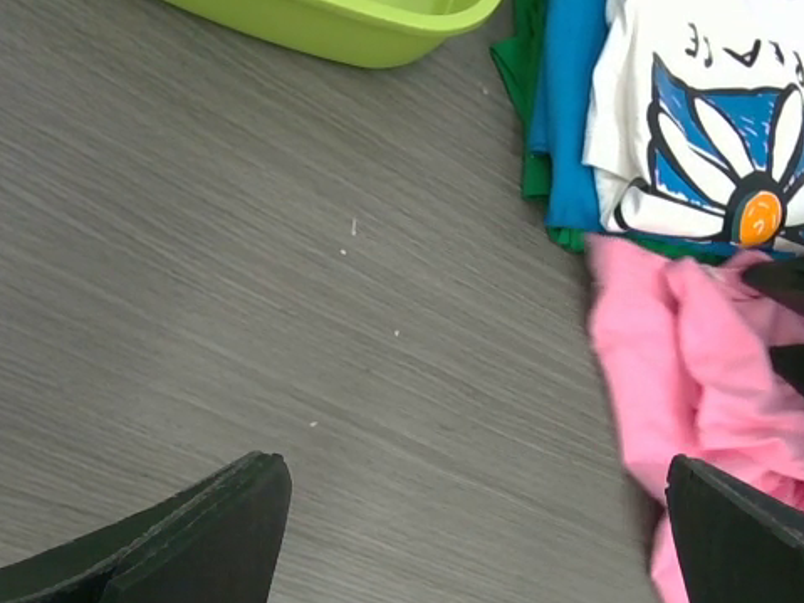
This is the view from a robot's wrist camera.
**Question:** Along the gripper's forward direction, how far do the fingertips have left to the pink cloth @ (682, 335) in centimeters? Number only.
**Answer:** 24.2

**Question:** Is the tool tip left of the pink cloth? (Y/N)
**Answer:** Y

